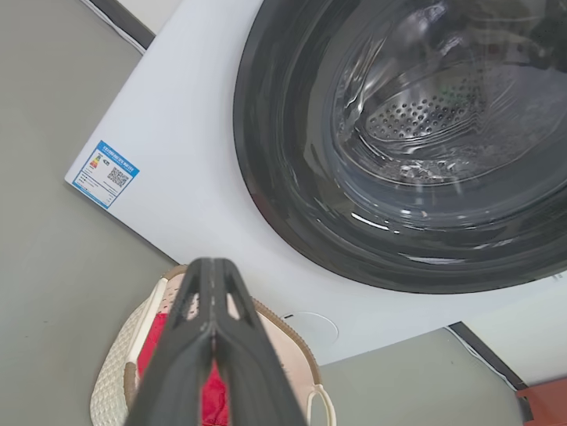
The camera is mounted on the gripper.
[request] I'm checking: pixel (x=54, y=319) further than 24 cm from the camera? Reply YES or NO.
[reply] YES
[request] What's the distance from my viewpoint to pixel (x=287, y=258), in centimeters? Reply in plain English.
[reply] Pixel (x=287, y=258) appears at a camera distance of 63.2 cm.
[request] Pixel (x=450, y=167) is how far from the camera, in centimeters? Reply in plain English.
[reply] The range from the camera to pixel (x=450, y=167) is 53.6 cm.
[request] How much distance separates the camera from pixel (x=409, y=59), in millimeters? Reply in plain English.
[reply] The camera sees pixel (x=409, y=59) at a depth of 459 mm.
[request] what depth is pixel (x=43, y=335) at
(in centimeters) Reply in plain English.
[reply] From where the picture was taken, pixel (x=43, y=335) is about 47.6 cm away.
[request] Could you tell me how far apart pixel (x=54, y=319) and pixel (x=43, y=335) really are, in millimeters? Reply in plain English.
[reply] Pixel (x=54, y=319) and pixel (x=43, y=335) are 26 mm apart.
